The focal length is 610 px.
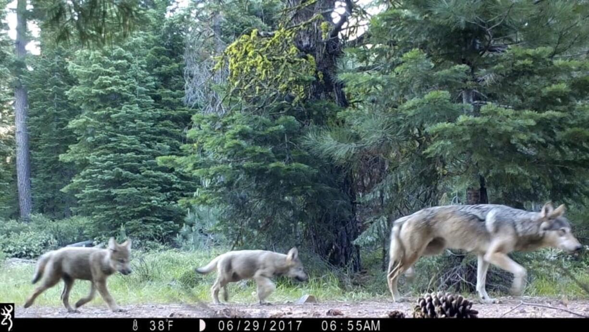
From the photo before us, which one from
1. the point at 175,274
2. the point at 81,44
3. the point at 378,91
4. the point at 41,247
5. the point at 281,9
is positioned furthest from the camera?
the point at 41,247

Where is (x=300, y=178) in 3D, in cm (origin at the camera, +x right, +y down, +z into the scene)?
(10, 23, 1106)

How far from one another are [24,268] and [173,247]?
4.75 m

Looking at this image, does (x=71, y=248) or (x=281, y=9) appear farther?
(x=281, y=9)

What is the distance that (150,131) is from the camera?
71.4 feet

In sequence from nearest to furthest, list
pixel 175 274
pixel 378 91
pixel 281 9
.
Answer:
pixel 378 91, pixel 175 274, pixel 281 9

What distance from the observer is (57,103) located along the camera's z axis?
25.5 meters

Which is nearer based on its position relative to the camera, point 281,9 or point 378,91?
point 378,91

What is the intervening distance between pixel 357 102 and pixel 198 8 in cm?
933

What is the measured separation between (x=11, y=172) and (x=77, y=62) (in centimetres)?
621

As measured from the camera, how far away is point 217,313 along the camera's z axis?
4.43 metres

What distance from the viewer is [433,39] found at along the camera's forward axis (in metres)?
9.13

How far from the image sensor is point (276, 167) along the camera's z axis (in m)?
10.8

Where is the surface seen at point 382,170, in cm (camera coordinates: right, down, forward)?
(171, 9, 1191)

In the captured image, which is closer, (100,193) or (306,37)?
(306,37)

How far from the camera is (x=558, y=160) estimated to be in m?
8.39

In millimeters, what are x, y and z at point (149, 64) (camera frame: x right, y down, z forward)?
(-5524, -3875, 23391)

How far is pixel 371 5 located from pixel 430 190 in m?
3.67

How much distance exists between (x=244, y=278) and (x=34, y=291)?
2.54 meters

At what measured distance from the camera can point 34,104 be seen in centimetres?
2555

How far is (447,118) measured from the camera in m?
8.43

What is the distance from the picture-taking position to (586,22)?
28.7ft

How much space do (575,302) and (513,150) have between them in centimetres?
223
